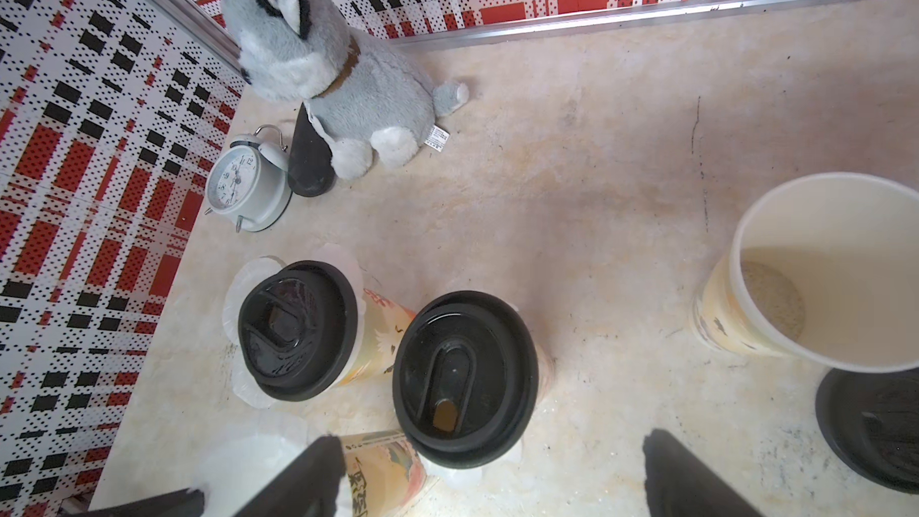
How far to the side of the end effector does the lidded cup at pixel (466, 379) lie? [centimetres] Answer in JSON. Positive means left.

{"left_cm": 1.3}

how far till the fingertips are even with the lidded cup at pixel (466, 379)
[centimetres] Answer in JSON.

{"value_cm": 7.6}

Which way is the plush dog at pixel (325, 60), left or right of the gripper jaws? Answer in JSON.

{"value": "left"}

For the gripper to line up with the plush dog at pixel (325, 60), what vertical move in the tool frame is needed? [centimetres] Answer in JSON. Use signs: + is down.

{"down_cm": -11.1}

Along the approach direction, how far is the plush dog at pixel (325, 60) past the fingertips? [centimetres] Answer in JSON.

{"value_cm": 32.6}

